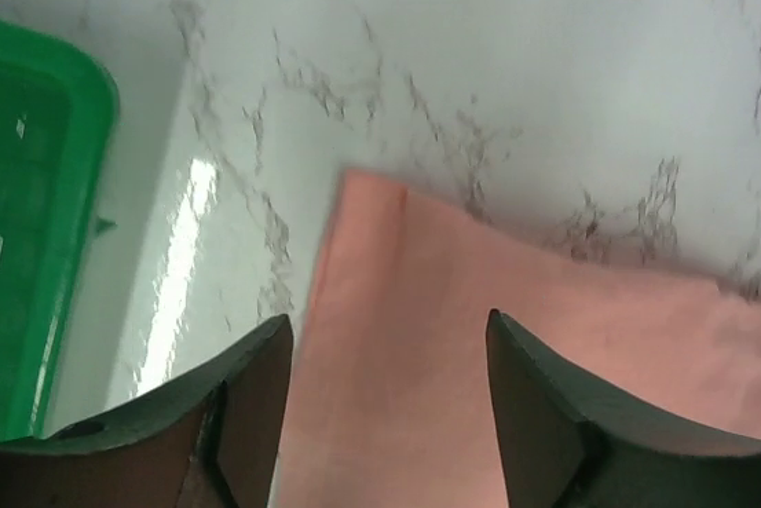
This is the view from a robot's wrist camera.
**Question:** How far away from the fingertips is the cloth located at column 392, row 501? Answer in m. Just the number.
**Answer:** 0.181

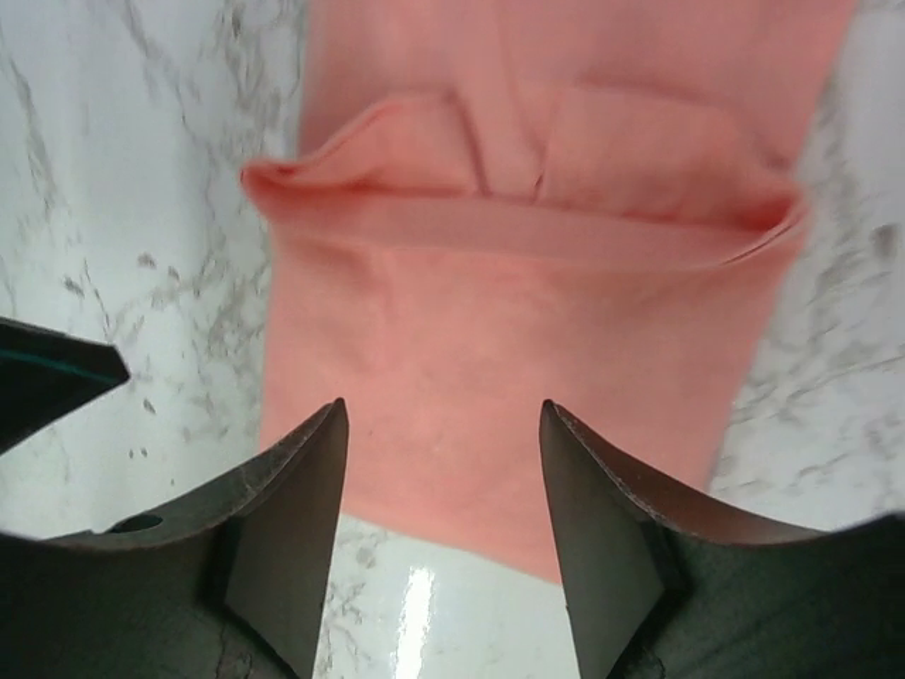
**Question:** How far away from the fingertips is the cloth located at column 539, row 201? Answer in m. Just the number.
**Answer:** 0.117

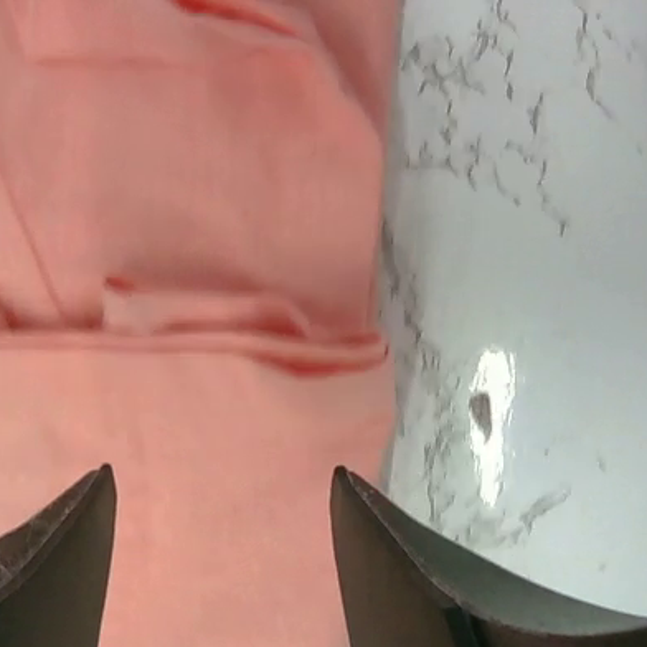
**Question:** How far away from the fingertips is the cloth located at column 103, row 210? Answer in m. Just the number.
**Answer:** 0.122

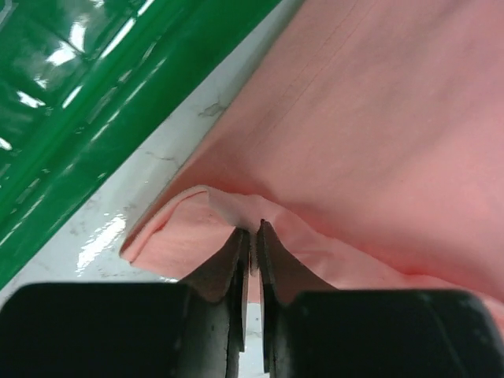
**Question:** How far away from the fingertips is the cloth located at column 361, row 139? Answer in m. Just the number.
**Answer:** 0.074

